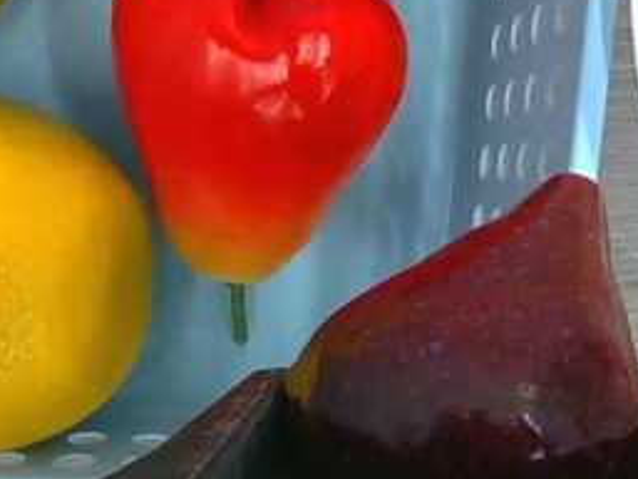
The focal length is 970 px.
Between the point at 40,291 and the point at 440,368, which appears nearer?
the point at 440,368

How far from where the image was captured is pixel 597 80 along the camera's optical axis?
17.7cm

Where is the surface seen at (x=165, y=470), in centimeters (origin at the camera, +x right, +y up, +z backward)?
(-1.6, -2.5, -10.6)

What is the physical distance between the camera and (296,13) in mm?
199

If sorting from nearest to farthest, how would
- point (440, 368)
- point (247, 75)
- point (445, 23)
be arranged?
point (440, 368)
point (247, 75)
point (445, 23)

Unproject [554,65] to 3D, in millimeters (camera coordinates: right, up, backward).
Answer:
(47, 35, -192)

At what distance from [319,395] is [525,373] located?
28 mm

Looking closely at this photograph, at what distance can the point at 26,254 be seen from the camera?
20.5 centimetres

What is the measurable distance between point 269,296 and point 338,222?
1.04 inches

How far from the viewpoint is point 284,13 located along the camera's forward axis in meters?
0.199

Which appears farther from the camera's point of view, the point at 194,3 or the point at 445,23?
the point at 445,23

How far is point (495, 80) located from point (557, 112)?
0.050 metres

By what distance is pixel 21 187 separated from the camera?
206 mm

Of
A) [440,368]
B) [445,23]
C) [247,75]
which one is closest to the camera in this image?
[440,368]

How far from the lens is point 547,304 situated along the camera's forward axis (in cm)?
12.4

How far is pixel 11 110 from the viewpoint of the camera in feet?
0.711

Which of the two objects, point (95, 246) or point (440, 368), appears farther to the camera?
point (95, 246)

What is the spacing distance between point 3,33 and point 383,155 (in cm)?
9.7

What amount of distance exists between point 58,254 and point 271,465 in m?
0.093

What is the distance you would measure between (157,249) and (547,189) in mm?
138

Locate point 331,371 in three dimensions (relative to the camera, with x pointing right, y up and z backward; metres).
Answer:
(0.002, -0.017, -0.129)

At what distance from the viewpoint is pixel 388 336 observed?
0.127 m

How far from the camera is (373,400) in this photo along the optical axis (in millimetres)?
123
